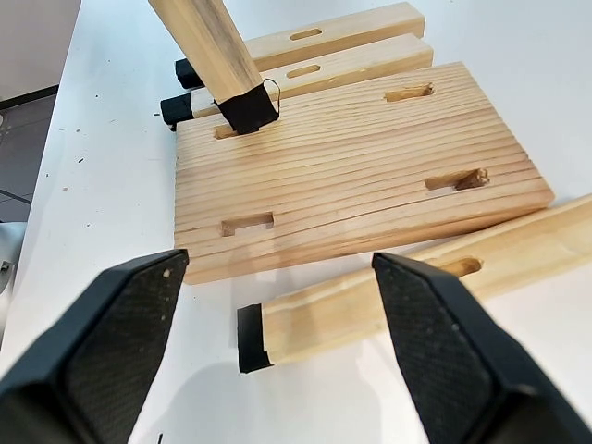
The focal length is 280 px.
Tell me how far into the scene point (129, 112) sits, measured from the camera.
Around 275 millimeters.
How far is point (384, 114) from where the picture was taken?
Estimated at 206 millimeters.
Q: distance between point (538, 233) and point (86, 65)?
About 451 millimeters apart.
